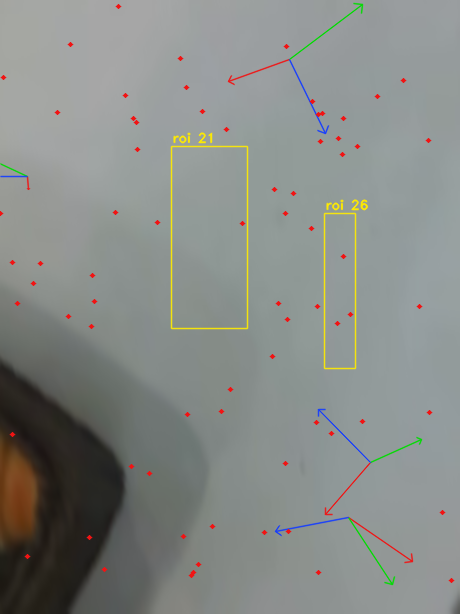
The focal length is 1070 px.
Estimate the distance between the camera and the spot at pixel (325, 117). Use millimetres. I'd say 464 mm.
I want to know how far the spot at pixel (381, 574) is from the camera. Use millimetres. Roughly 433 mm from the viewpoint.
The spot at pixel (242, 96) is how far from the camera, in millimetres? Close to 485 mm.
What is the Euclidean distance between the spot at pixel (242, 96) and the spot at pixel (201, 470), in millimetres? 168 mm or so.
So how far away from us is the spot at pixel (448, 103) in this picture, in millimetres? 437 mm or so.
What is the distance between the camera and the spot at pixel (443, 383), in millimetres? It's about 428 mm away.
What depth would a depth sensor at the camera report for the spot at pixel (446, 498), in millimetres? About 423 mm from the camera.
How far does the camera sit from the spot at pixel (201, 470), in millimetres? Approximately 479 mm.
